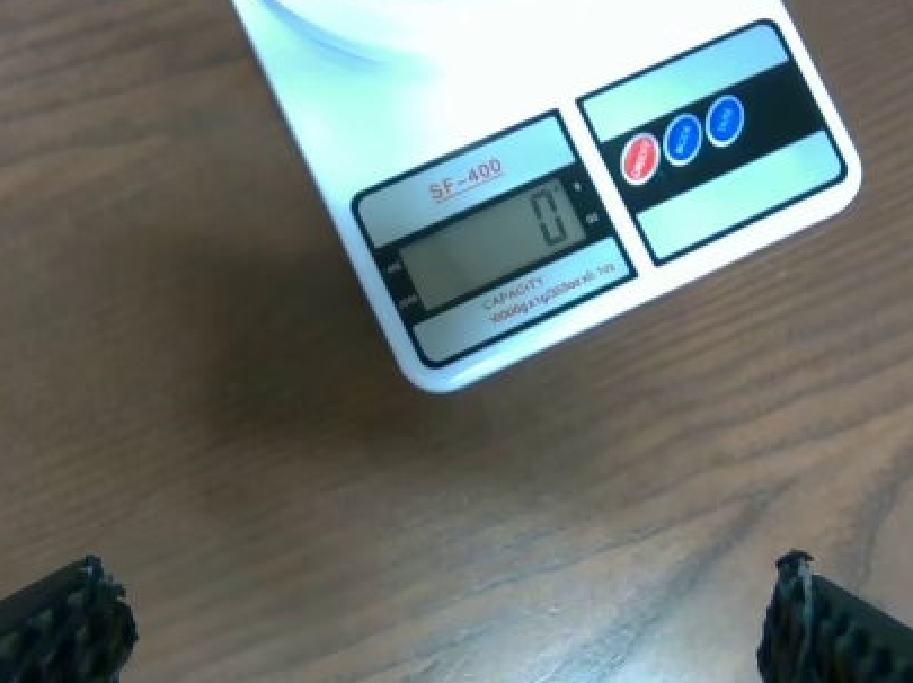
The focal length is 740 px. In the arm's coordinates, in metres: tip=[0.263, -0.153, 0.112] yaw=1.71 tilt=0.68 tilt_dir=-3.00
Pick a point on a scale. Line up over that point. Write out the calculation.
Scale: pixel (564, 120)
Spot straight below the gripper: (447, 565)
Error right in the picture ≈ 0.033 m
Error up in the picture ≈ 0.128 m
Picture right, in the arm's axes = (cos(yaw), sin(yaw)) = (cos(1.71), sin(1.71)) = (-0.139, 0.990)
Picture up, in the arm's axes = (-sin(yaw), cos(yaw)) = (-0.990, -0.139)
Move = error right · picture right + error up · picture up = 0.033 · (-0.139, 0.990) + 0.128 · (-0.990, -0.139) = (-0.131, 0.015) m
New position = tip + move = (0.263, -0.153) + (-0.131, 0.015) = (0.132, -0.138) m
Length of the move = √((-0.131)² + 0.015²) = 0.132 m
Lined up before the move (within 0.02 m)? 0.132 ≥ 0.02, so no
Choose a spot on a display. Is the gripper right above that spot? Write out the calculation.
Display: pixel (524, 231)
Spot straight below the gripper: (447, 565)
Error right in the picture ≈ 0.021 m
Error up in the picture ≈ 0.095 m
Picture right, in the arm's axes = (cos(yaw), sin(yaw)) = (cos(1.71), sin(1.71)) = (-0.139, 0.990)
Picture up, in the arm's axes = (-sin(yaw), cos(yaw)) = (-0.990, -0.139)
Move = error right · picture right + error up · picture up = 0.021 · (-0.139, 0.990) + 0.095 · (-0.990, -0.139) = (-0.097, 0.008) m
New position = tip + move = (0.263, -0.153) + (-0.097, 0.008) = (0.166, -0.145) m
Length of the move = √((-0.097)² + 0.008²) = 0.097 m
Lined up (within 0.02 m)? 0.097 ≥ 0.02, so no
